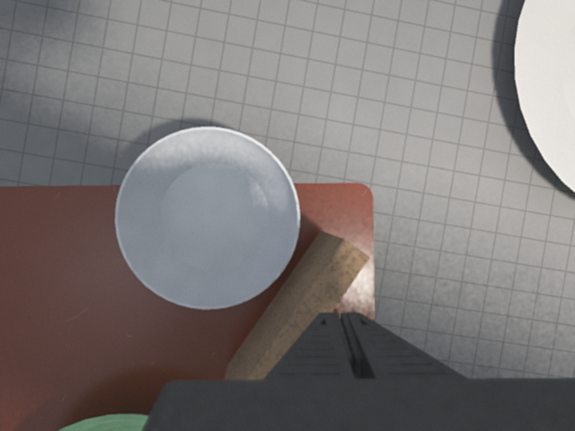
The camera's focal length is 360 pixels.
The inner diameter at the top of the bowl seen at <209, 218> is 98 millimeters.
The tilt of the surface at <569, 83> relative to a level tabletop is 0 deg.
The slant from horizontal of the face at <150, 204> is 53 deg.
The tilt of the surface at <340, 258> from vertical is 89 deg.
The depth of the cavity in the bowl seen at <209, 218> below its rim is 27 millimeters.
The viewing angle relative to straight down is 4 deg.
